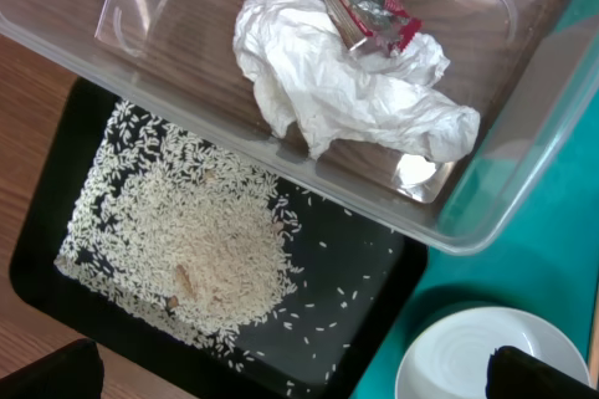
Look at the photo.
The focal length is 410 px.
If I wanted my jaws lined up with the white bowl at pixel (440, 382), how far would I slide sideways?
10.7cm to the right
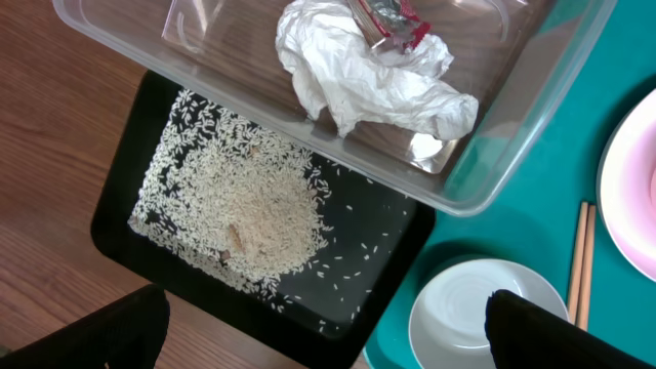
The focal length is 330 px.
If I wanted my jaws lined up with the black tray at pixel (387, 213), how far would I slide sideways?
5.4cm to the right
